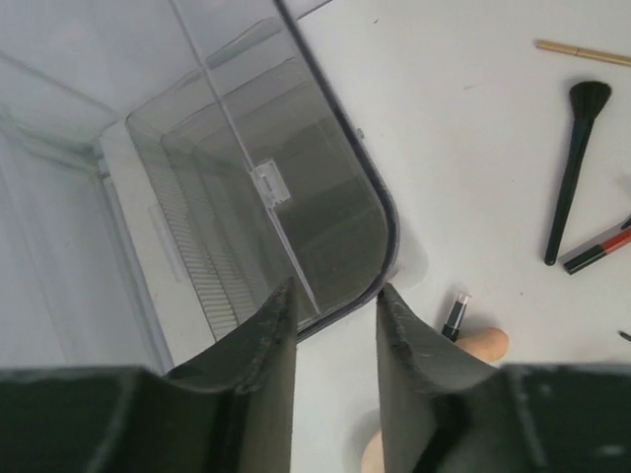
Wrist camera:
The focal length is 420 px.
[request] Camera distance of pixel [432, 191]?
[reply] Its depth is about 455 mm.
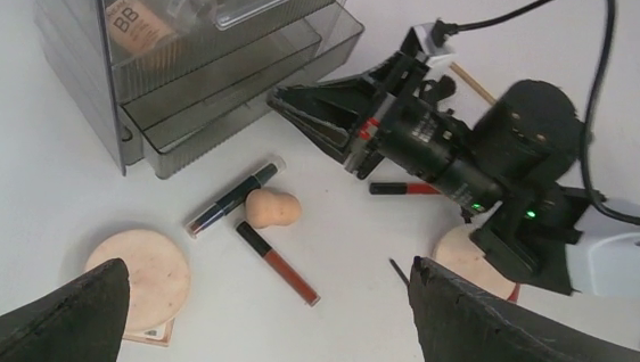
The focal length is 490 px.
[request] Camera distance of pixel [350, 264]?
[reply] Its depth is about 492 mm.
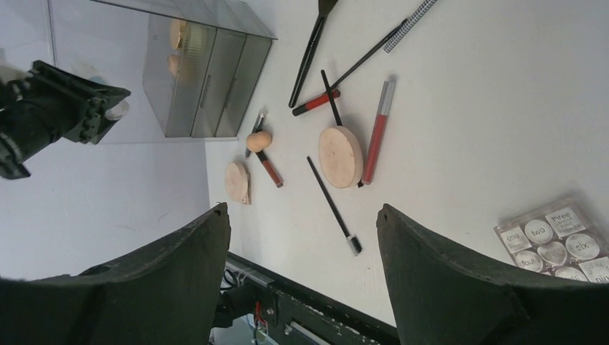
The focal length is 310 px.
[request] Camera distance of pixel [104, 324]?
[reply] Its depth is about 56 mm.
